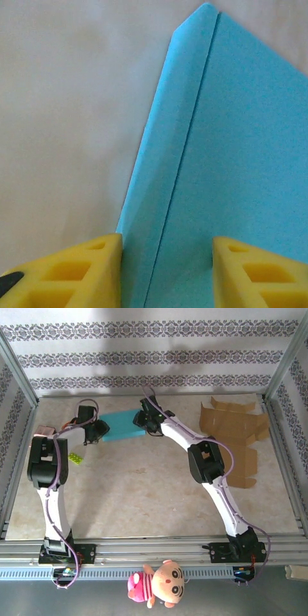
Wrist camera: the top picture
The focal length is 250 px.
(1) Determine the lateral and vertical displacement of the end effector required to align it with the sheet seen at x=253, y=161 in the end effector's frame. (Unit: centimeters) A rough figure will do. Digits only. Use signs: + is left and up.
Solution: [-4, +2]
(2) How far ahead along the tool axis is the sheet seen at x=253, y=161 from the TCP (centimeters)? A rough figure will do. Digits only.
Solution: 2
